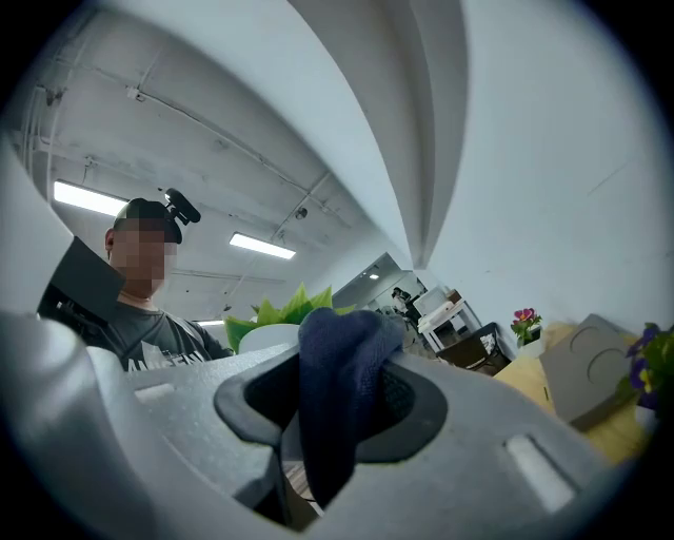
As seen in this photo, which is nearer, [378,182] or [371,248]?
[378,182]

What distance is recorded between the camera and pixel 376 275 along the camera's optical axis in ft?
21.05

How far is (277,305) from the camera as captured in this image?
15.246 feet

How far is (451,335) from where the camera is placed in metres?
2.64

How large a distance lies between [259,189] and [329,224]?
5.493ft

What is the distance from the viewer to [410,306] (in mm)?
2903

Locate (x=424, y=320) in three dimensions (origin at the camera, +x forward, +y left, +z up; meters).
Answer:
(1.707, -1.086, -0.644)

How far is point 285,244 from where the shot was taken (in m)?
3.23

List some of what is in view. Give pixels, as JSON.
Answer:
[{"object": "dark blue cloth", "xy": [335, 401]}]

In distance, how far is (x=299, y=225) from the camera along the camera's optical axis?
293.3 centimetres

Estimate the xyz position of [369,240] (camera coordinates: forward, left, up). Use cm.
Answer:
(340.0, -75.8, 55.5)

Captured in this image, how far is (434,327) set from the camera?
4.843ft

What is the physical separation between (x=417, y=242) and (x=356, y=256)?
2.18 meters

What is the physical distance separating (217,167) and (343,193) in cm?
195.4

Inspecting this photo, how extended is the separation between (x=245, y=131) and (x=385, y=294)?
20.777ft

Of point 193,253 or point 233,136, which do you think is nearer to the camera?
point 233,136

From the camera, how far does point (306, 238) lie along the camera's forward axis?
3323 millimetres
